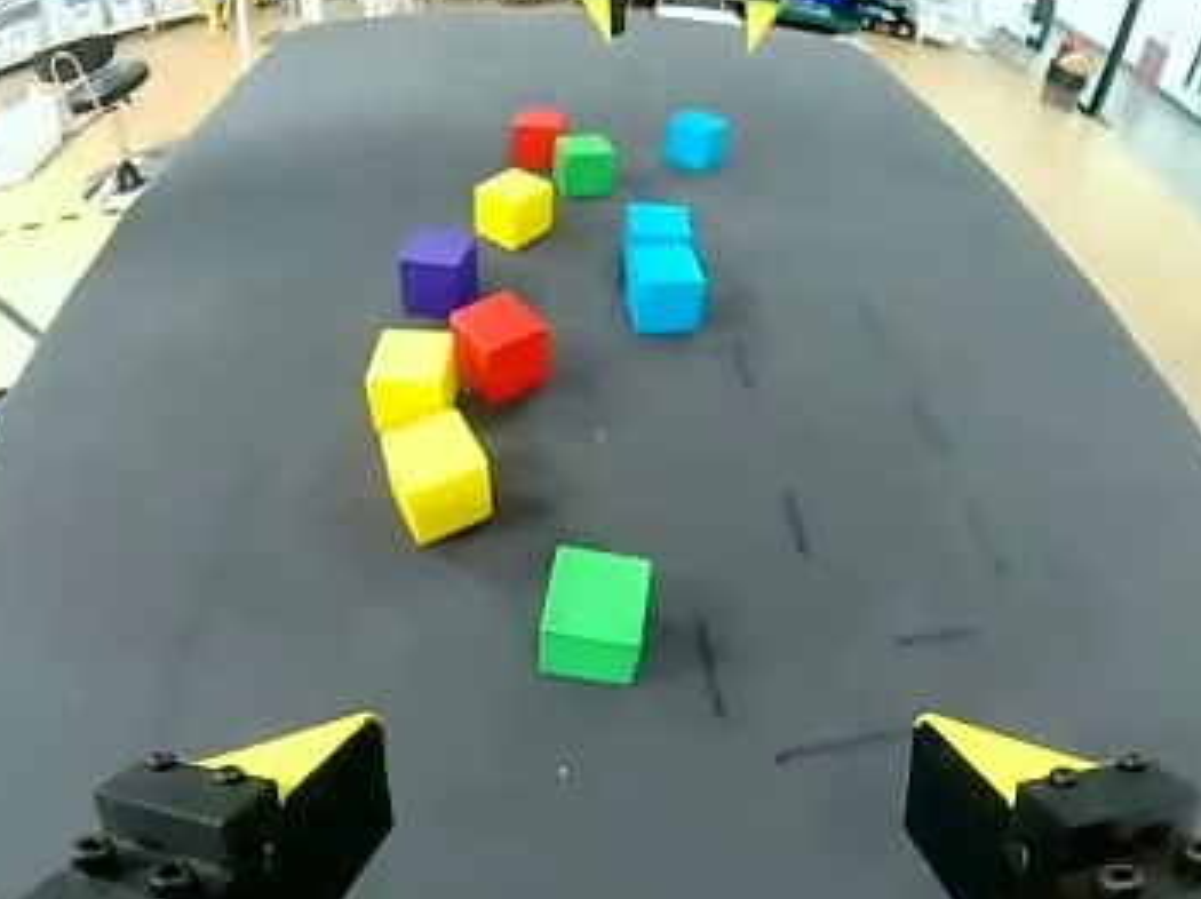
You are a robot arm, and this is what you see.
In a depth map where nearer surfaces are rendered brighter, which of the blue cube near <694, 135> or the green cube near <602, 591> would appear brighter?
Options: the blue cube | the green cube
the green cube
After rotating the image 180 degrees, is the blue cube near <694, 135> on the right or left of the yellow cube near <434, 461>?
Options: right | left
left
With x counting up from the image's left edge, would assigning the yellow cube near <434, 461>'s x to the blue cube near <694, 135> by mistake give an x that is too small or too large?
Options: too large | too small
too small
